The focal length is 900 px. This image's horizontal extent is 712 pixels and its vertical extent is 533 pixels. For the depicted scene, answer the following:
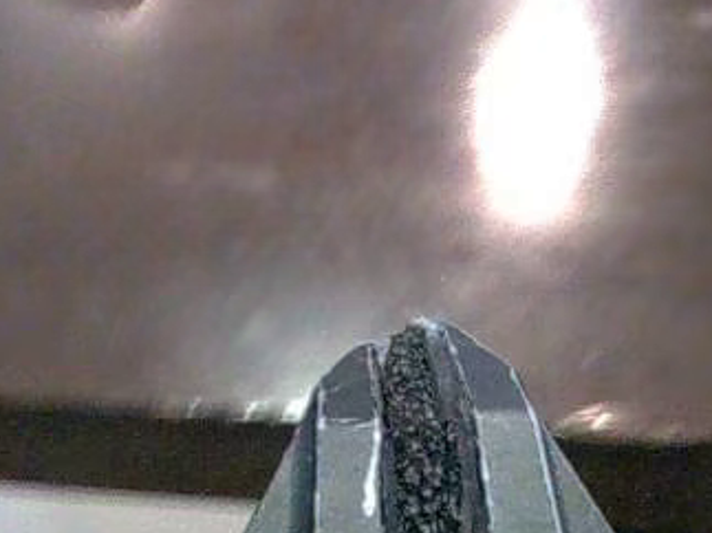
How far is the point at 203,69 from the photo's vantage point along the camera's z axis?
1.403 ft

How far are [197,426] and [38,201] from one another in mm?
130

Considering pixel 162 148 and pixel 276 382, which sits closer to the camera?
pixel 276 382

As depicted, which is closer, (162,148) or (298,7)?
(162,148)

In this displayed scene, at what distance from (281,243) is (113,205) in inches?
2.75

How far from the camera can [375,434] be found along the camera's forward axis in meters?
0.09

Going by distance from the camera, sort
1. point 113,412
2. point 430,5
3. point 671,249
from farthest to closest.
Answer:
point 430,5 > point 671,249 > point 113,412

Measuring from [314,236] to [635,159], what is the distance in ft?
0.44

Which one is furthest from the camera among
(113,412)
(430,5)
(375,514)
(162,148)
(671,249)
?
(430,5)

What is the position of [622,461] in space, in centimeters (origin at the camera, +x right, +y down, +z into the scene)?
(7.6, 5.6, 26.6)

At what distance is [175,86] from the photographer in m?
0.41

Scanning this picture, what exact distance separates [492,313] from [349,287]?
0.160 feet

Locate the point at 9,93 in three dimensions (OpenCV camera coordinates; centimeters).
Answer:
(-16.0, -8.0, 41.2)

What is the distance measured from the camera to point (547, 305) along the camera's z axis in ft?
1.00

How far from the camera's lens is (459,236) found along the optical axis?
1.086 ft

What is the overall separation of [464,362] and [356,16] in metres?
0.40

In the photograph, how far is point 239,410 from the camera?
0.27 metres

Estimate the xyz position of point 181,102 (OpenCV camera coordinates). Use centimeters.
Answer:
(-7.8, -7.3, 40.4)

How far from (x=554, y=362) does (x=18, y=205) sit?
8.19 inches

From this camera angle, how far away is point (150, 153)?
374 millimetres

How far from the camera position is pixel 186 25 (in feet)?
1.52

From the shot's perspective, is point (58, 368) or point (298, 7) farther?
point (298, 7)

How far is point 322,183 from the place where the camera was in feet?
1.17
